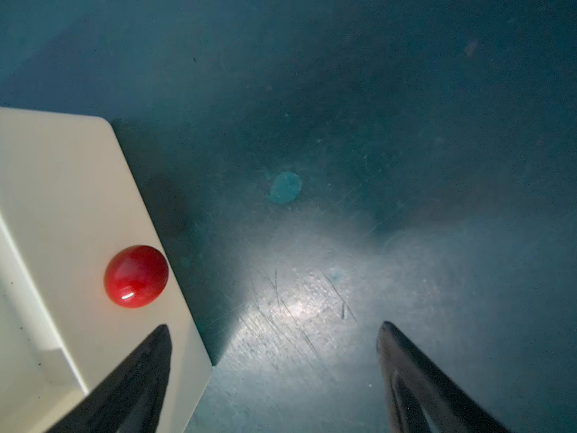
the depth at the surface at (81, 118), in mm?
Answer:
123mm
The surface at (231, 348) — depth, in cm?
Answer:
17.1cm
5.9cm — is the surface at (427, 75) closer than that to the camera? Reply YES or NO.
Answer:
NO
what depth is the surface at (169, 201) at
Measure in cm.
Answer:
15.0cm
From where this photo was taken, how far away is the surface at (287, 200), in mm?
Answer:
134mm
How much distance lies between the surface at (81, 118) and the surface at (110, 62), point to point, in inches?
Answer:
1.5in
